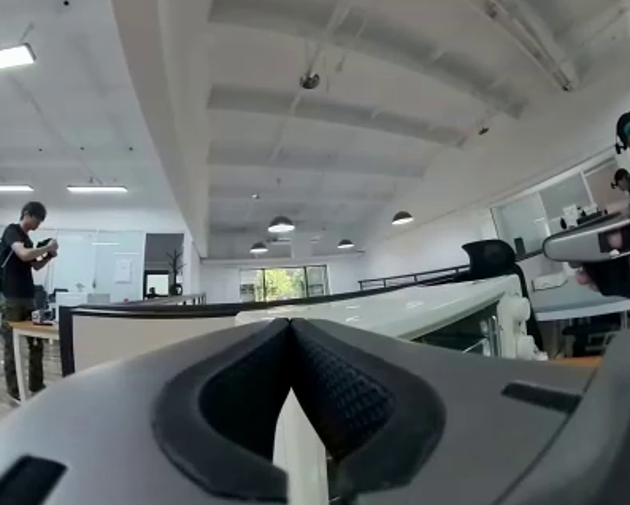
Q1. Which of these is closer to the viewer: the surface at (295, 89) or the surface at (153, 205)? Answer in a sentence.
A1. Out of the surface at (295, 89) and the surface at (153, 205), closest to the camera is the surface at (295, 89).

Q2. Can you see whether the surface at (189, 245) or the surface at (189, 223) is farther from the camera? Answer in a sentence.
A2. Of the pair the surface at (189, 245) and the surface at (189, 223), the one farther out is the surface at (189, 245).

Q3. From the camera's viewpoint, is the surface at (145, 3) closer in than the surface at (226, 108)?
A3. yes

